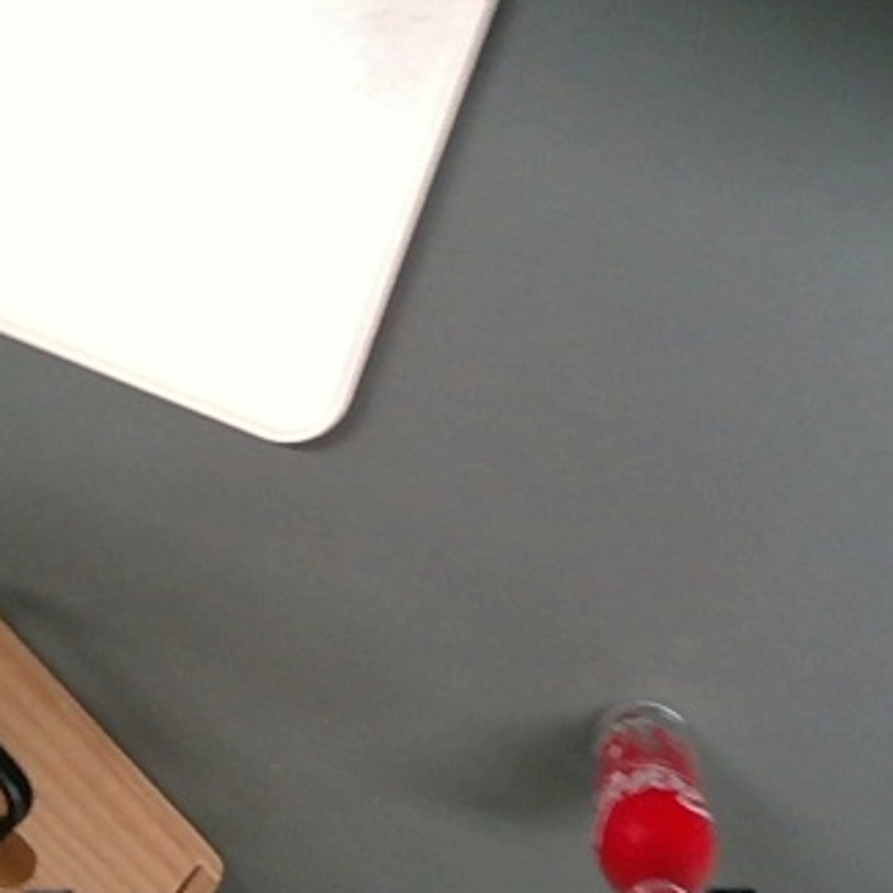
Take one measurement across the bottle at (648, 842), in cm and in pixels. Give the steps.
Physical size ≈ 5.2 cm
Endpoints: (594, 842), (715, 842)
Apparent size = 715 − 594 = 121 px
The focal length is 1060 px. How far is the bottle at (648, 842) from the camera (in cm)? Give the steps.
Depth = focal length × physical size / apparent size = 1060 × 5.2 / 121 = 45.6 cm
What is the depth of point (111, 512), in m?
0.578
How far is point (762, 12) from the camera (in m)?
0.490
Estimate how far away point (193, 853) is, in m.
0.601
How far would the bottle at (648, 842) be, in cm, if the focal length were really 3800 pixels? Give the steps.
Depth = focal length × physical size / apparent size = 3800 × 5.2 / 121 = 163.3 cm
